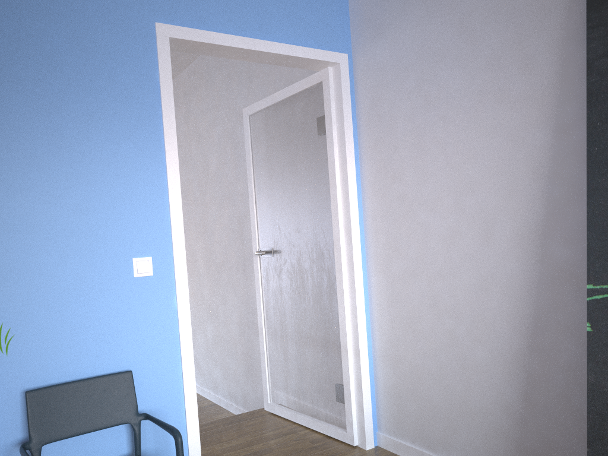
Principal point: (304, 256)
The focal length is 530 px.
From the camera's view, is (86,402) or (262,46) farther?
(262,46)

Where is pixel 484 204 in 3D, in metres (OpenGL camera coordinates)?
(0.75, 0.22, -2.18)

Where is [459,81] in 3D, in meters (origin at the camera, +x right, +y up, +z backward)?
(0.66, 0.75, -2.24)

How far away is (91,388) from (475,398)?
5.25 feet

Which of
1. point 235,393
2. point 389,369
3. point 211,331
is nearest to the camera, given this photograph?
point 389,369

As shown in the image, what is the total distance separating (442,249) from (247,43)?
1.33m

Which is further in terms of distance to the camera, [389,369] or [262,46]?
[389,369]

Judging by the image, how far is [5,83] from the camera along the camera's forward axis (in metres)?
1.96

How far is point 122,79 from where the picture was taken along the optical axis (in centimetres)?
218

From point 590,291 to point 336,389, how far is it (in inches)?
63.7

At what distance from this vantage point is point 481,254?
2.21 meters

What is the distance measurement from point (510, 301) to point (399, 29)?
138cm

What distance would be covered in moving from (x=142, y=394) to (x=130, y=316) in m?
0.33

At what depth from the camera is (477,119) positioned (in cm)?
218

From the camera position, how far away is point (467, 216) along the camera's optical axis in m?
2.26

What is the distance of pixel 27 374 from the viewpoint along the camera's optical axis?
6.50 feet

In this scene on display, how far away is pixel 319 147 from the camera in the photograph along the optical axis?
295cm

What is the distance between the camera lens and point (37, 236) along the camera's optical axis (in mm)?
2007

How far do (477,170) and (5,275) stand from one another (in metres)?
1.90

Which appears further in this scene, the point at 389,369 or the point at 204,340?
the point at 204,340

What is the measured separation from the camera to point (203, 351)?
5025 mm

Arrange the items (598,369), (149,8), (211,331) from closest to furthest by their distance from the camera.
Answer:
1. (598,369)
2. (149,8)
3. (211,331)

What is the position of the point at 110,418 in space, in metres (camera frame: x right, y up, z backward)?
(-0.76, -0.63, -2.06)
